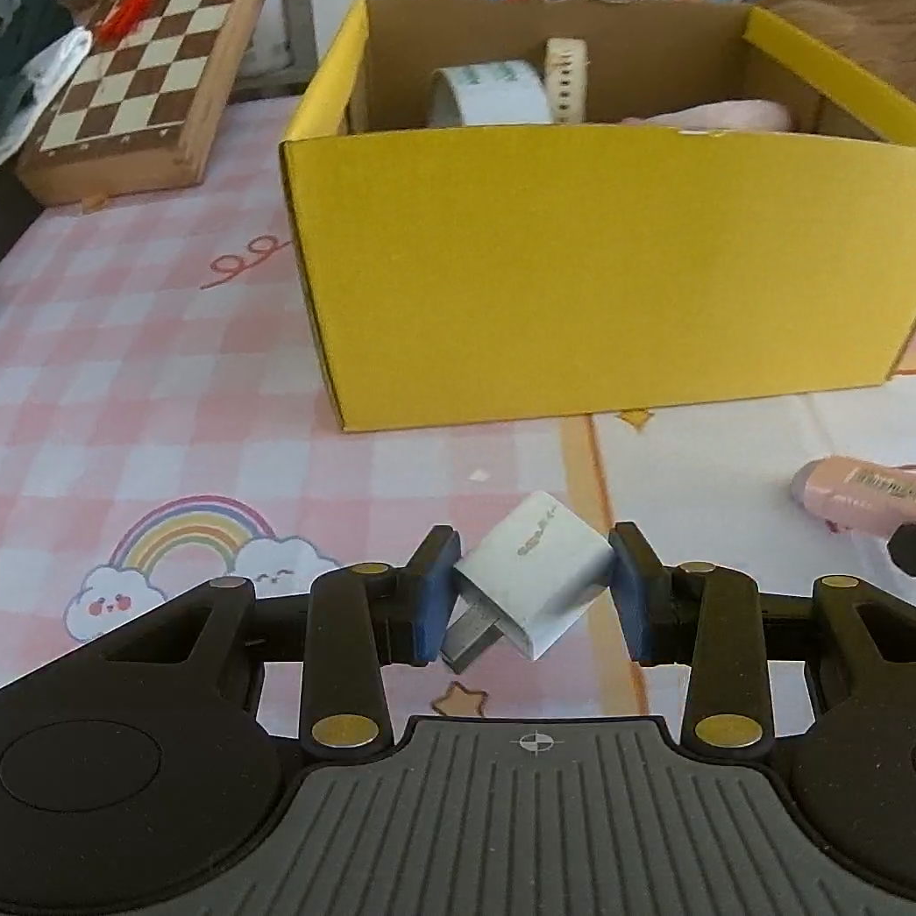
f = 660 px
Query: Is the yellow box at (x=608, y=251) or the tape roll at (x=490, y=97) the nearer one?
Result: The yellow box, it seems.
Query: Tell me if the white charger at (x=534, y=579) would slide into a 4 centimetres opening without touching the sides.
Result: yes
Query: What's the camera depth reading for the white charger at (x=534, y=579), in cm?
Result: 12.8 centimetres, roughly.
